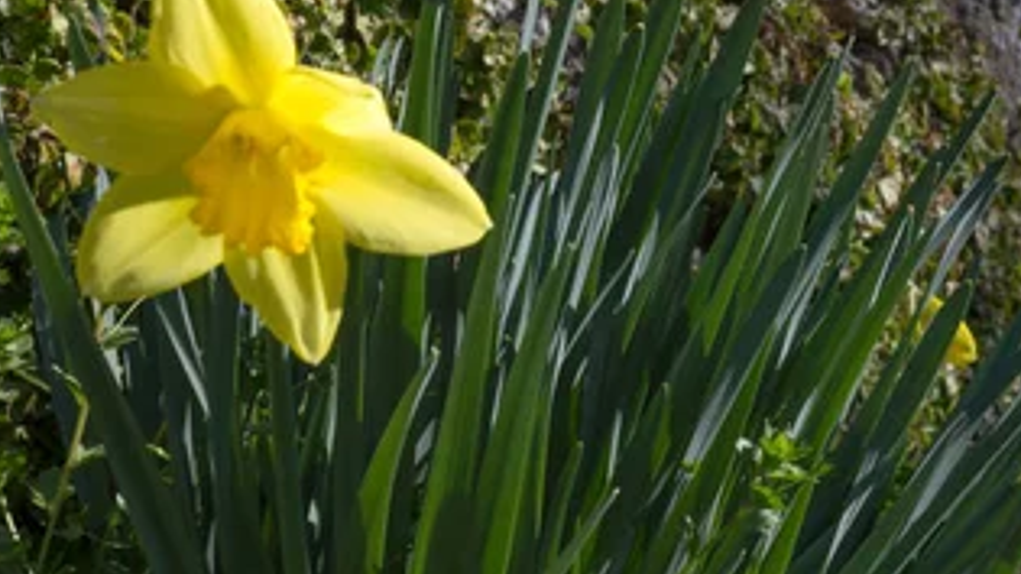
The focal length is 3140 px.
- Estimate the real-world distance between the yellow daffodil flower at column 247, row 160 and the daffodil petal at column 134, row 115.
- 27 mm.
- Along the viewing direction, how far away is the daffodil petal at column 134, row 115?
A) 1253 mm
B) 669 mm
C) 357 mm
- B)
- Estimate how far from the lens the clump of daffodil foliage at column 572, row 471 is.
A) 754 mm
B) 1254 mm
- A)
